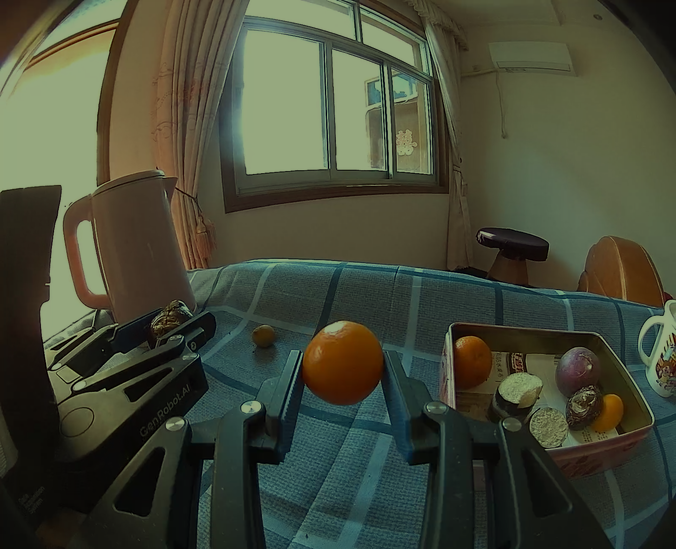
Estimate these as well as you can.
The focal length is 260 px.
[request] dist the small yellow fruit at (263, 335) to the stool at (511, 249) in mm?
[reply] Looks like 1843 mm.
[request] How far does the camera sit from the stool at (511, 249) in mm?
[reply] It's about 1541 mm away.
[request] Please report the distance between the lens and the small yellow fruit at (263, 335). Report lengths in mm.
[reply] That's 284 mm.
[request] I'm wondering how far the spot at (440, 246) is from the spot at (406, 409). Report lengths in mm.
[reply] roughly 2291 mm
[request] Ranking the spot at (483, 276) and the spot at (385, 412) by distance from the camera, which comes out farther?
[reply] That's the spot at (483, 276).
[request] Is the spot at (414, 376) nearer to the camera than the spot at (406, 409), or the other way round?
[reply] The spot at (406, 409) is nearer.
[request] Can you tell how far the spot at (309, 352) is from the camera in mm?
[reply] Depth: 111 mm.
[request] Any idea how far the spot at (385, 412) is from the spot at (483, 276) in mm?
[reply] The distance is about 2357 mm.
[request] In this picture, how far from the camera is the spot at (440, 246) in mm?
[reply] I'd say 2157 mm.
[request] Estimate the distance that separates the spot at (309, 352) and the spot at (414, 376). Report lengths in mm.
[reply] Straight line: 159 mm.
